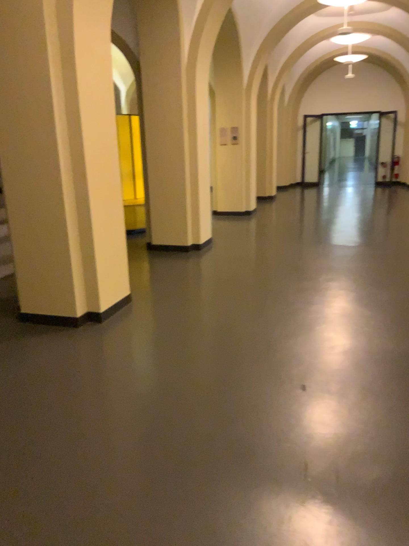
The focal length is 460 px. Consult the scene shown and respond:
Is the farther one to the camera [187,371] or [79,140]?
[79,140]

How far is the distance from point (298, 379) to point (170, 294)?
6.31ft

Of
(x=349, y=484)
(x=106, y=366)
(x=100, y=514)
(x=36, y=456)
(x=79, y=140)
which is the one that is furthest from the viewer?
(x=79, y=140)

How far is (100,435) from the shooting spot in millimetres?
2281

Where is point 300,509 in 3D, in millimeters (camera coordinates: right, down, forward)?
(378, 947, 1786)

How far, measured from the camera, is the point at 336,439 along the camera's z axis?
2205mm

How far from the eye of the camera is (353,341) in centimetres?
331

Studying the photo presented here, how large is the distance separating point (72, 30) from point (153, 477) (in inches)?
118

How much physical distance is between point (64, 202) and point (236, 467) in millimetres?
2318

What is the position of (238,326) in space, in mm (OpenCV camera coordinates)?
(278, 471, 3631)

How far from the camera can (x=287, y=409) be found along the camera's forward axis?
2471 millimetres

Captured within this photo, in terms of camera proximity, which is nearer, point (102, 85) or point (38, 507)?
point (38, 507)

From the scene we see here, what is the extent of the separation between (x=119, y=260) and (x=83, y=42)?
5.81ft

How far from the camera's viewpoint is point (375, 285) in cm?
443

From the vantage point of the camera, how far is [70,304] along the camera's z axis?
3.69 meters

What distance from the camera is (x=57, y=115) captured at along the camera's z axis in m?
3.30

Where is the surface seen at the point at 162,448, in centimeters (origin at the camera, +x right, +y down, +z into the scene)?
(-20, 86, 218)

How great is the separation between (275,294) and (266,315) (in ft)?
1.77

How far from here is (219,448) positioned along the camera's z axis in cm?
217

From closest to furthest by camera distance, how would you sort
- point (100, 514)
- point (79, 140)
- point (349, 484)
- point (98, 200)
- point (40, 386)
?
point (100, 514)
point (349, 484)
point (40, 386)
point (79, 140)
point (98, 200)

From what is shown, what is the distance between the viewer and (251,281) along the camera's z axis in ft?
15.5

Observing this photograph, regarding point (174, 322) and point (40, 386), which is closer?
point (40, 386)

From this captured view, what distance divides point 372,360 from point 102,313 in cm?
218
